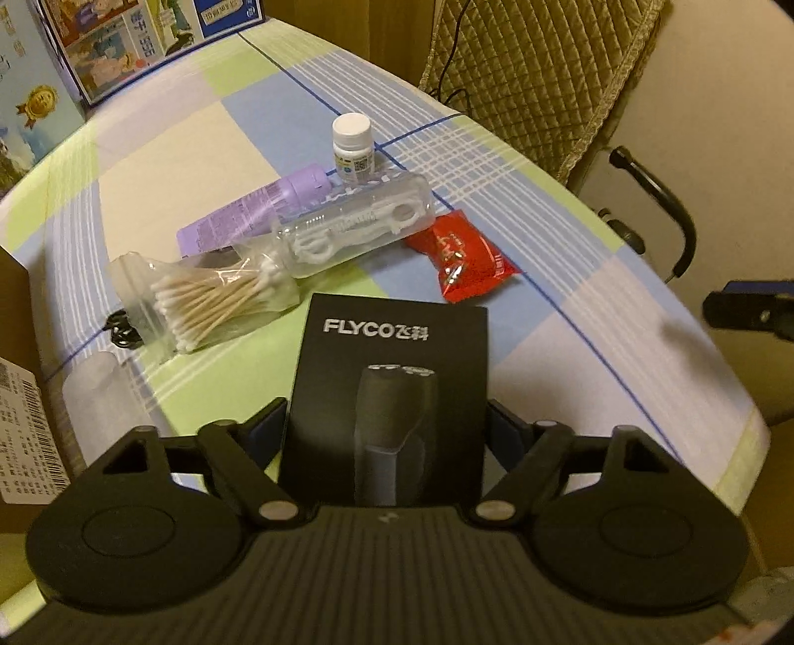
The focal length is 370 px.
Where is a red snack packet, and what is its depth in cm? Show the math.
Pixel: (472, 267)
Endpoints: (436, 218), (487, 292)
Size in the image = √((487 - 436)² + (292 - 218)²) = 90 px
Actual size ≈ 4.9 cm
Distance from the camera = focal length · actual size / size in the image = 370 · 4.9 / 90 = 20.1 cm
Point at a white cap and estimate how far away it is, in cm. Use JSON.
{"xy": [351, 128], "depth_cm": 20.9}
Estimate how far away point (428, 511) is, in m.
0.061
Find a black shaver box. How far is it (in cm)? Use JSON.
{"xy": [387, 421], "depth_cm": 12.3}
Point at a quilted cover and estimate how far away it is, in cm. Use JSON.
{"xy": [544, 70], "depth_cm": 51.7}
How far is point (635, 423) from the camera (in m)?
0.173
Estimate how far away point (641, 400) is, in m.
0.179
